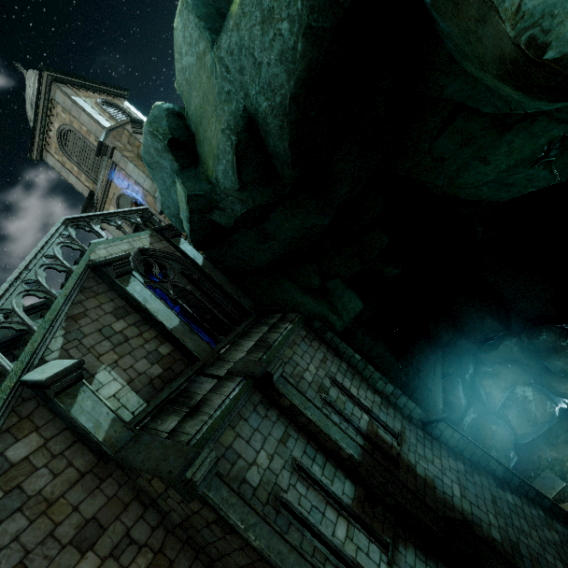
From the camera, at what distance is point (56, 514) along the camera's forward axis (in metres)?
5.23

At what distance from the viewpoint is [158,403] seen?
278 inches

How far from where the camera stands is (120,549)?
17.5 ft

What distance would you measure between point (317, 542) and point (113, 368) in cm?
612

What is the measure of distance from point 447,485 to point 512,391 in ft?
34.1

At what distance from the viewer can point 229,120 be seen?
623 centimetres

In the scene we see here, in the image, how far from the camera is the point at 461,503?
9.17 meters

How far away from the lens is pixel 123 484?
601cm

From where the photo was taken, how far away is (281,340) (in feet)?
32.4

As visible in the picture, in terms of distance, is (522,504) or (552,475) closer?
(522,504)

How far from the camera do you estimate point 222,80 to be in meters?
6.04

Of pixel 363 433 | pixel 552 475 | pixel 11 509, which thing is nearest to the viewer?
pixel 11 509

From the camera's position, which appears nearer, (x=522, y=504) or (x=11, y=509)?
(x=11, y=509)

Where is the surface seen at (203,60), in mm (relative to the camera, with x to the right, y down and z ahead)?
(-1662, -4596, 6249)

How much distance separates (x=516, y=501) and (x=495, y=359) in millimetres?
8464

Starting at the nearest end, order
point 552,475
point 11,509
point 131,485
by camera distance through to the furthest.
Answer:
point 11,509 → point 131,485 → point 552,475

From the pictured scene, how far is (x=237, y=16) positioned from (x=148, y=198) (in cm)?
1337

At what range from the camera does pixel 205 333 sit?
13.2 meters

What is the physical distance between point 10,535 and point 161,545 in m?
2.41

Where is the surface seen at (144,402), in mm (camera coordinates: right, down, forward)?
(-3424, 2911, 7346)

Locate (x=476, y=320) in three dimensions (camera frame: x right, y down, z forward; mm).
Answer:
(11214, 2173, 17171)

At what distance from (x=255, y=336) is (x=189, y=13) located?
8.23 metres

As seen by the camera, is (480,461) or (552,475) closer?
(480,461)
